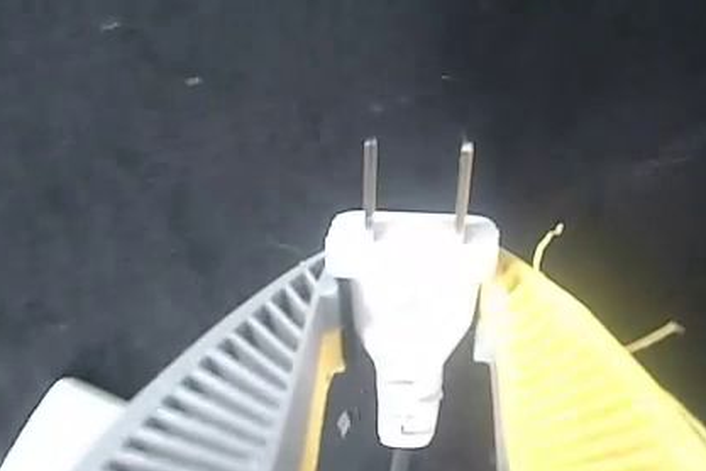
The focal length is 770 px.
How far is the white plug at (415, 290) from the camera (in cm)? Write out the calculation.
Actual span ≈ 2.5 cm
Opposite edges: (327, 258), (473, 311)
Apparent span = √((473 - 327)² + (311 - 258)²) = 155 px
Depth = focal length × actual span / apparent span = 770 × 2.5 / 155 = 12.4 cm
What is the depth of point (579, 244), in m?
0.169
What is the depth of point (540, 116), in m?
0.156
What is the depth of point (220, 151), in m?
0.159
